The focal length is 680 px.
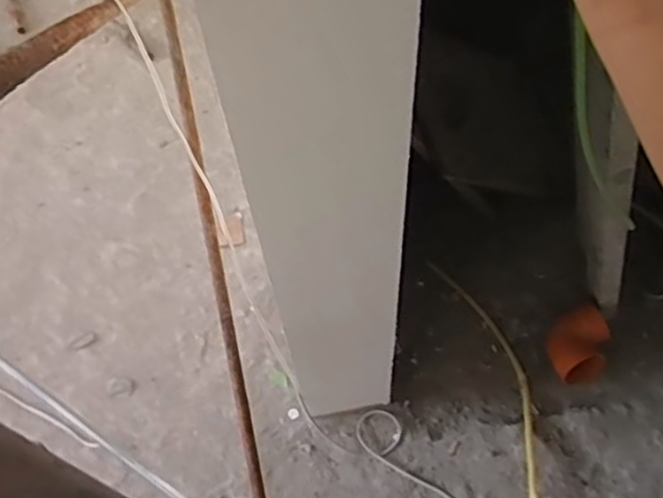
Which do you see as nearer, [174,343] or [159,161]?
[174,343]

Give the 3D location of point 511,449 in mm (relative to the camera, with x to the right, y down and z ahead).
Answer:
(436, 486, 1638)

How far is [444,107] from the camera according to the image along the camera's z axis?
5.800 feet

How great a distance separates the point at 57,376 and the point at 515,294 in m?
1.263

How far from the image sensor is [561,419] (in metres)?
1.667

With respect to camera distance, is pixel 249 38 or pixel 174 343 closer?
pixel 249 38

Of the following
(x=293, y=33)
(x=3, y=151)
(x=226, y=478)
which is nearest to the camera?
(x=293, y=33)

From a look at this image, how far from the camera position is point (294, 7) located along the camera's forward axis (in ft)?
1.897

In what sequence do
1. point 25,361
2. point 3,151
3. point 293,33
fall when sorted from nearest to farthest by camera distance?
point 293,33, point 25,361, point 3,151

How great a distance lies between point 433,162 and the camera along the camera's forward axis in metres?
1.633

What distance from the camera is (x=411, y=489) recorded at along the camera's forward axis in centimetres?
161.9

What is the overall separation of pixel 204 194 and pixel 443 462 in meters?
0.931

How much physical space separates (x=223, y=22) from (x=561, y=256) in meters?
1.534

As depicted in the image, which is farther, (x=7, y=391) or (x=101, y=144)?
(x=101, y=144)

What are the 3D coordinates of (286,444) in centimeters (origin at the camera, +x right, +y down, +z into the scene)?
(-11.1, 48.3, 169.4)

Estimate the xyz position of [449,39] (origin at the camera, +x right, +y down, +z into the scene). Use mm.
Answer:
(289, -514, 1648)

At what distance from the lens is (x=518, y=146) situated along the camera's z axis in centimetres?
176.8

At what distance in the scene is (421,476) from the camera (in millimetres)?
1634

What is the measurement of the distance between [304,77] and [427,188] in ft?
4.090

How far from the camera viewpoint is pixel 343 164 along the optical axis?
744mm

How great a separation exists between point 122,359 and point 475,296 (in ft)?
3.208

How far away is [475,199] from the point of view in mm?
1878

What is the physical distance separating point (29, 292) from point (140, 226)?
1.154 ft
